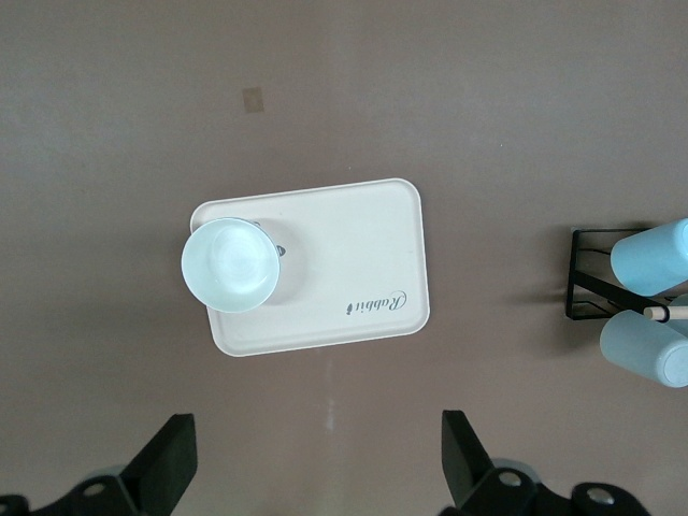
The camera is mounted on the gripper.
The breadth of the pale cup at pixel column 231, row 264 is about 4.7 inches.
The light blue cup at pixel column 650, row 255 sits 17.9 inches from the camera.
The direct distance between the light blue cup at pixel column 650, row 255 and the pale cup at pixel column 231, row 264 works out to 19.6 inches.
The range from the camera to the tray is 22.5 inches.
